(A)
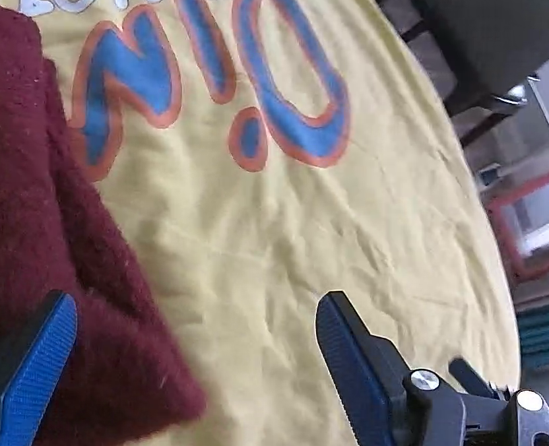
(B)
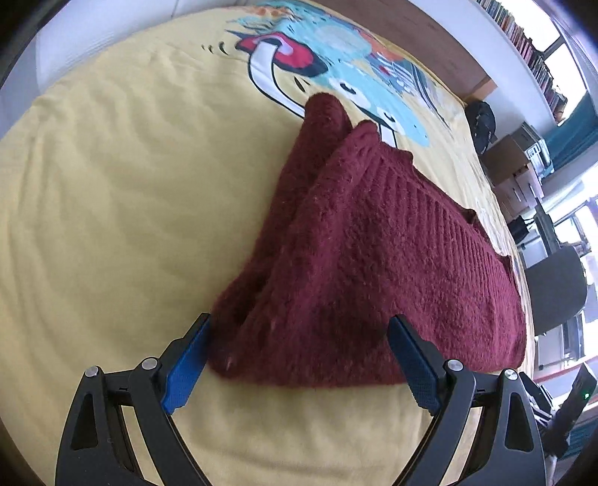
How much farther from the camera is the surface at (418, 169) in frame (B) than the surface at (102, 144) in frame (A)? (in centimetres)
6.1 centimeters

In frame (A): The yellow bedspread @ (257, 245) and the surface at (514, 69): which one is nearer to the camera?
The yellow bedspread @ (257, 245)

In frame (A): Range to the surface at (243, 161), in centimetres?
Approx. 29.3 centimeters

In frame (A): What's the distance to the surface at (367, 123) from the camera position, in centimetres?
Approx. 39.5 centimeters

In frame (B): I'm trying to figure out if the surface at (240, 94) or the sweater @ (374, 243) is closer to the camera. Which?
The sweater @ (374, 243)

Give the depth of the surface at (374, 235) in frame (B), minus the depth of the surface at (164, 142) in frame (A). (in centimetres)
-11.6 centimeters

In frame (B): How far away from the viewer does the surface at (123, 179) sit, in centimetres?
Approx. 11.7 centimeters

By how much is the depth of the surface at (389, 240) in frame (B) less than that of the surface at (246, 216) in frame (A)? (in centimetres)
13.5 centimeters

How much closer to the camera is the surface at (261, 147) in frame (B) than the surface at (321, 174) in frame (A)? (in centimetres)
15.6 centimeters

